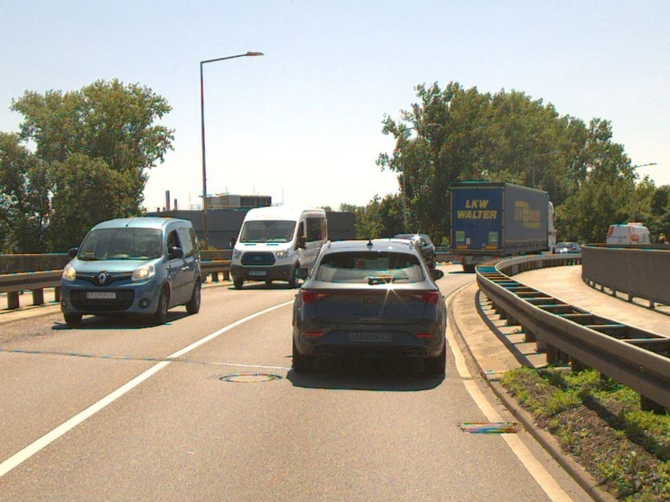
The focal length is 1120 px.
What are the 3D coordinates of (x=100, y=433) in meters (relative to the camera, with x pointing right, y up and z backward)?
(-1.86, -1.38, -8.84)

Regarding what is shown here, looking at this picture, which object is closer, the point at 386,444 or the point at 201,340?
the point at 386,444

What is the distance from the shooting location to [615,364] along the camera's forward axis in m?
8.33

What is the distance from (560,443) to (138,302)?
1191 centimetres

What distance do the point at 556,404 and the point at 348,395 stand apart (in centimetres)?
261

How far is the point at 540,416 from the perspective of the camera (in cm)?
921

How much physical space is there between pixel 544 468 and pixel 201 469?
2298mm

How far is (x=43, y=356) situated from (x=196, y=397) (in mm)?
4183

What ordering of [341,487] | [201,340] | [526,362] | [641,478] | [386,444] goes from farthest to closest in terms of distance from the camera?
[201,340]
[526,362]
[386,444]
[341,487]
[641,478]

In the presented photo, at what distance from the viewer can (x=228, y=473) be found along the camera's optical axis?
7307 millimetres

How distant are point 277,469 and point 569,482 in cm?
190

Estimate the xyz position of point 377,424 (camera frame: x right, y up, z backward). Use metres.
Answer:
(0.36, -1.38, -9.37)

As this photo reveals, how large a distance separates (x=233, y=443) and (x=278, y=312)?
13873mm

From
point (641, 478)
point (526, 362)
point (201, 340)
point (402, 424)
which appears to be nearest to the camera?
point (641, 478)

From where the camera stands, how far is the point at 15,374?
1237 centimetres

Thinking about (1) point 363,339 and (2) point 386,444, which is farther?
(1) point 363,339

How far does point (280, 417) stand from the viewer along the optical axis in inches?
383

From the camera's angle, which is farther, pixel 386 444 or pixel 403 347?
pixel 403 347

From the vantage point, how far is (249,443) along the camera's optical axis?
834 centimetres

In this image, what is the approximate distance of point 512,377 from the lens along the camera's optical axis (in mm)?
11299

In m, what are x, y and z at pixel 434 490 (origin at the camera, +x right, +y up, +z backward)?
(0.60, -1.39, -6.85)

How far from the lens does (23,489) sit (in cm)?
687

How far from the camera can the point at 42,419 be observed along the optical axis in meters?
9.33
